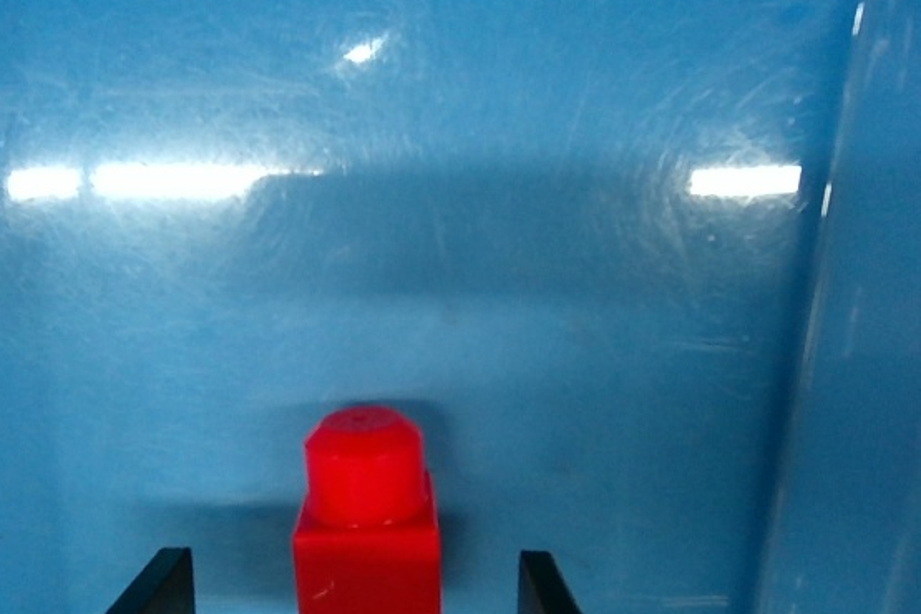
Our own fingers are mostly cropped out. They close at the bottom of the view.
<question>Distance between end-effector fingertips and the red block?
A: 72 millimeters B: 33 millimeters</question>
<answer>B: 33 millimeters</answer>
